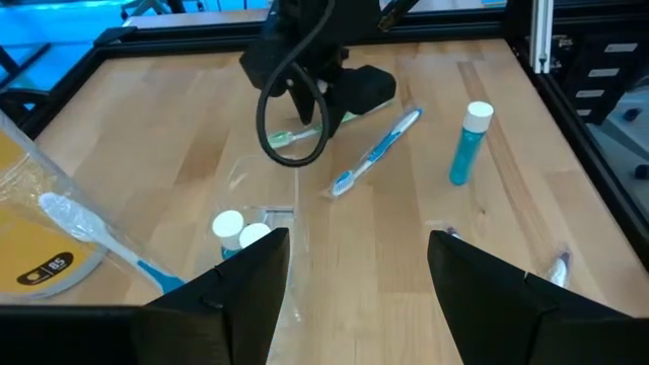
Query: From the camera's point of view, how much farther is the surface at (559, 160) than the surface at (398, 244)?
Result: 2.1 inches
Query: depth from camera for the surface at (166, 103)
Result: 19.8 inches
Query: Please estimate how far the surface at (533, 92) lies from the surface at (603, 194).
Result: 7.1 inches
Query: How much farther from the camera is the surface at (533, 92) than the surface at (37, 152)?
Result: 7.1 inches
